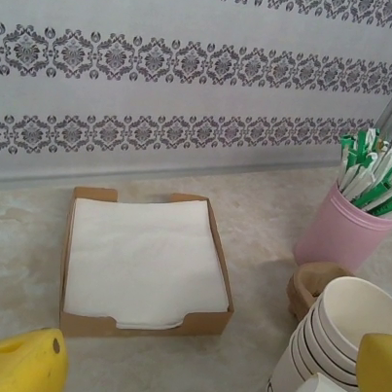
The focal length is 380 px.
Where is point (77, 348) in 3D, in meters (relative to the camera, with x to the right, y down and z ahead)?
(-0.140, 0.181, 0.450)

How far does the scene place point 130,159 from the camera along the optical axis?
71.0cm

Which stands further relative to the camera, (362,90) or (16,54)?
(362,90)

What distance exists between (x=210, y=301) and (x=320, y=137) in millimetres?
537

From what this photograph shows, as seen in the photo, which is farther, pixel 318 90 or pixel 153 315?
pixel 318 90

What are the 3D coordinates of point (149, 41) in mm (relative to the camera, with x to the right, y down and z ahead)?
(-68, -228, 574)

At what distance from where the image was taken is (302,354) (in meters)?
0.359

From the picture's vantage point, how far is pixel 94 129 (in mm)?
642

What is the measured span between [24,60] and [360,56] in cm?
59.4

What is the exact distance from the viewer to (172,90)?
645 millimetres

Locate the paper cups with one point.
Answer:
(347, 334)

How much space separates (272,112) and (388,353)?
28.32 inches

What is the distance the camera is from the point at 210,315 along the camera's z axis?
46.7 cm

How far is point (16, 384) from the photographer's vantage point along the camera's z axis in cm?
7.2

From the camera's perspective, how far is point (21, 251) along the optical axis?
532mm

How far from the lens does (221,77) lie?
66.1 centimetres

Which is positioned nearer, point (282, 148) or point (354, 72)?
point (354, 72)

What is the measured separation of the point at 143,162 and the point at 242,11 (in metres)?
0.307
